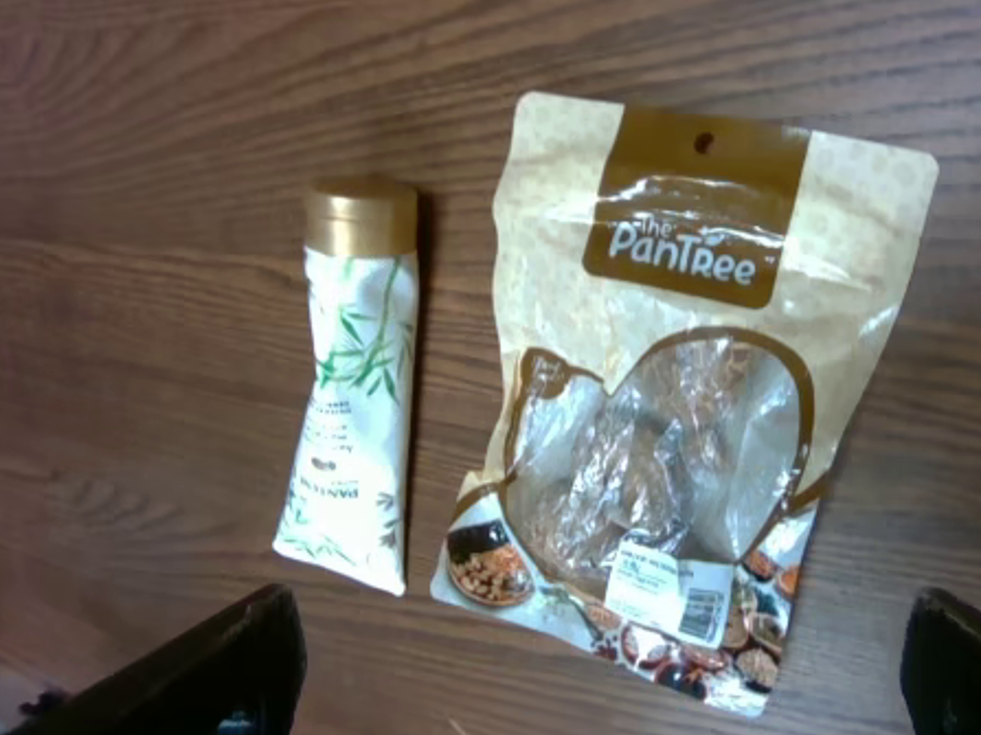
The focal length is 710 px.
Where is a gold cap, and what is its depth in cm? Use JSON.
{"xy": [358, 207], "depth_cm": 29.3}
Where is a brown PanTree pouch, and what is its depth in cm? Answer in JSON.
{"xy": [709, 233], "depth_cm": 25.6}
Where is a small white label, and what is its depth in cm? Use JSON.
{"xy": [672, 595], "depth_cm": 28.4}
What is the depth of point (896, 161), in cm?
24.2
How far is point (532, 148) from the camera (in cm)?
27.8
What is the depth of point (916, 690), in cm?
9.2
